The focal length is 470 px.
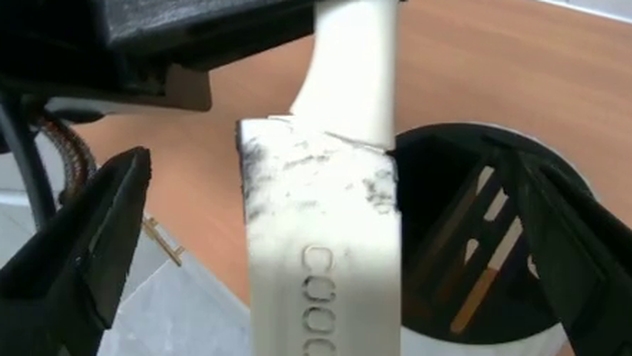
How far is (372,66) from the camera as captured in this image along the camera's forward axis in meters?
0.12

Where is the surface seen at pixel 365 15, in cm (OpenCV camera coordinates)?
(1.2, -4.0, 11.7)

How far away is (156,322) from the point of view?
1.46m

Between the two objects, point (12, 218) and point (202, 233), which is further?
point (12, 218)

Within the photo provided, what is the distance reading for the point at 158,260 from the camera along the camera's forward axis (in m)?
1.52

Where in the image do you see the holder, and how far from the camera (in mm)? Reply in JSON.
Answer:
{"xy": [489, 330], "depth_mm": 230}

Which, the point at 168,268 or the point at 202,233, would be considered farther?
the point at 168,268

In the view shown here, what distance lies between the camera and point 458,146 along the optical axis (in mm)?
302

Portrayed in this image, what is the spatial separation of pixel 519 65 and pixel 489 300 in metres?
0.50

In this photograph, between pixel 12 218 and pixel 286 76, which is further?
pixel 12 218

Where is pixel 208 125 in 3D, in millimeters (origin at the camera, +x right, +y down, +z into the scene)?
(-157, -78, 681)

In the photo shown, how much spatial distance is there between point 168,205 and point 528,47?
537 mm

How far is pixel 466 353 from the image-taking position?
227 mm

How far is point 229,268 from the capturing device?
1.690 ft

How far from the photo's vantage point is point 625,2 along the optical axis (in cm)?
63.2

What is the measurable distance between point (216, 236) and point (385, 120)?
0.45 metres

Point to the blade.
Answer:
(325, 302)

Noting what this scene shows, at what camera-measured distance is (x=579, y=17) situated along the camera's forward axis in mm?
683

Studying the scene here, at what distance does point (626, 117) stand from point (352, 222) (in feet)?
1.87
